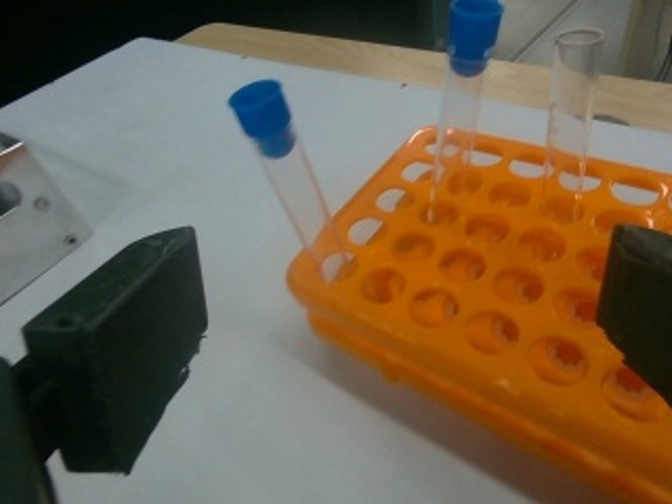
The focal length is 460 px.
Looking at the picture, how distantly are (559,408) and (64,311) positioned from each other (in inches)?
5.03

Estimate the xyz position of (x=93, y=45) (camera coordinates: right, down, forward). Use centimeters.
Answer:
(-40.5, -34.7, 79.1)

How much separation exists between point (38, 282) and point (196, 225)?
10.2 cm

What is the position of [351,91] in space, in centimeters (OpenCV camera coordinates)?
(1.4, -13.8, 39.0)

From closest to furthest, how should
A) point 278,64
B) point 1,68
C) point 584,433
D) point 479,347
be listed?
point 584,433 < point 479,347 < point 278,64 < point 1,68

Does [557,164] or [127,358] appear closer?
[127,358]

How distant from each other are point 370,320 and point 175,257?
9.5 cm

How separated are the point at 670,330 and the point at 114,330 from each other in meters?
0.09

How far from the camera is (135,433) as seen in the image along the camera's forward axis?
7.3cm

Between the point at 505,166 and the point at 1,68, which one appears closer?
the point at 505,166

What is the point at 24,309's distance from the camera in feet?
0.93

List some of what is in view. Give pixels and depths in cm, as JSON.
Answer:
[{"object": "tilted blue-capped tube", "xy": [286, 175], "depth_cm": 15.2}]

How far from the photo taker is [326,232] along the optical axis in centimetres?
17.3

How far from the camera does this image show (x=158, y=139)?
398 mm

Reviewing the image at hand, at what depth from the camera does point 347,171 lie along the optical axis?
31.4cm

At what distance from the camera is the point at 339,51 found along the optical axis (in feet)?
1.65

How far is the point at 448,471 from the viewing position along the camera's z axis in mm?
169

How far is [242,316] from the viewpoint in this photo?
24.5cm
